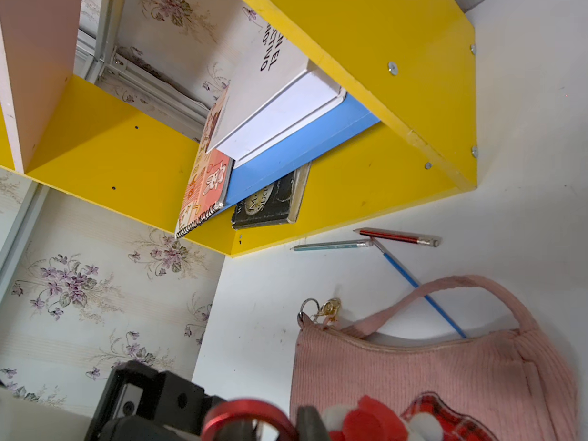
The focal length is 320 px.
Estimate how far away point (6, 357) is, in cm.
58.2
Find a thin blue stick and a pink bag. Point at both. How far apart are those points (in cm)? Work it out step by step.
Thin blue stick: pixel (378, 244), depth ≈ 38.5 cm
Pink bag: pixel (495, 385), depth ≈ 21.3 cm
Gap in the image plane ≈ 8.7 cm
Depth gap = 38.5 − 21.3 = 17.2 cm
Total distance = √(gap in the image plane² + depth gap²) = √(8.7² + 17.2²) = 19.3 cm
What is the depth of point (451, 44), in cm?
32.5
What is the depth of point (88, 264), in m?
0.661
